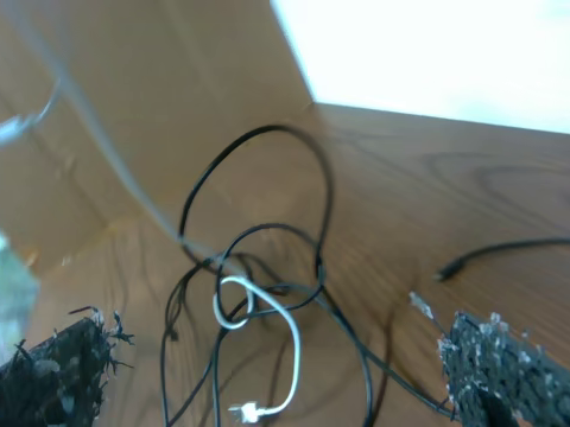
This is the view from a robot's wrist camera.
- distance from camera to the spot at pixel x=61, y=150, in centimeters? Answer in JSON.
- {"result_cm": 81.1}
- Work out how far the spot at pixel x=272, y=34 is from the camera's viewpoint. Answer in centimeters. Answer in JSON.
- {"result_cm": 91.7}
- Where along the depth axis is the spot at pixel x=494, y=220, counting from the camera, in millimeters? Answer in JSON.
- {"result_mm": 406}
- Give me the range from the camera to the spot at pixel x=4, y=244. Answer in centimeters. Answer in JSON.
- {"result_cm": 82.9}
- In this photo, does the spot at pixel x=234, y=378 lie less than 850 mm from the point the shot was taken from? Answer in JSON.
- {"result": true}
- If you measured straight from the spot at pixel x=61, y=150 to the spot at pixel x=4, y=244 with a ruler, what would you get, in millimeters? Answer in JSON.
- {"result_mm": 254}
